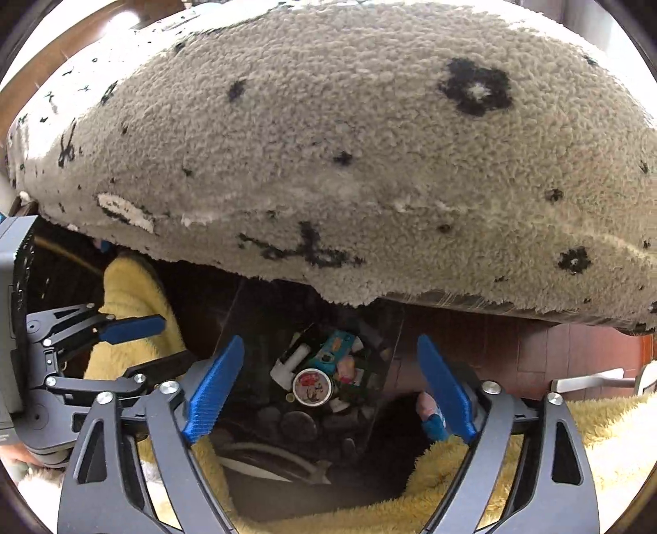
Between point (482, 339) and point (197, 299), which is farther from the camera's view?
point (197, 299)

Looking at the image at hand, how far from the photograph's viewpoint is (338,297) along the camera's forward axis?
0.638 feet

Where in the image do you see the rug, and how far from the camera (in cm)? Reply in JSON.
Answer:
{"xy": [349, 164], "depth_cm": 10.7}

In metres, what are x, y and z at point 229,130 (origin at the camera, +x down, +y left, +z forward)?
(-0.067, 0.047, 0.102)

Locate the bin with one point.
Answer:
(386, 349)

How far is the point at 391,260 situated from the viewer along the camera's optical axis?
0.16 metres

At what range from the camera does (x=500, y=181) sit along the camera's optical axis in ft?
0.29

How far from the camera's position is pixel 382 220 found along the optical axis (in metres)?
0.13

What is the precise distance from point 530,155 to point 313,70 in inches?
3.74

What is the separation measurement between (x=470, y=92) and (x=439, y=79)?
0.49 inches

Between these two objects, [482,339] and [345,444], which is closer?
[345,444]

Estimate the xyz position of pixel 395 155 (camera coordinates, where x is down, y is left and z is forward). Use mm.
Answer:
(-48, -28, 96)

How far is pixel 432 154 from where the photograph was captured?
9.0 cm

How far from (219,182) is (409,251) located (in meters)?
0.12

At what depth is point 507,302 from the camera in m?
0.16

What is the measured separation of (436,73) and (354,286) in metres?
0.15

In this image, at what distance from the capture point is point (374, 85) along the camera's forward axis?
2.95 inches

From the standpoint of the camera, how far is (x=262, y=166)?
118 millimetres

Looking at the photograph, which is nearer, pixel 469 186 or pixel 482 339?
pixel 469 186

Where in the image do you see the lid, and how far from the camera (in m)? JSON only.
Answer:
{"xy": [313, 387], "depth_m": 0.394}
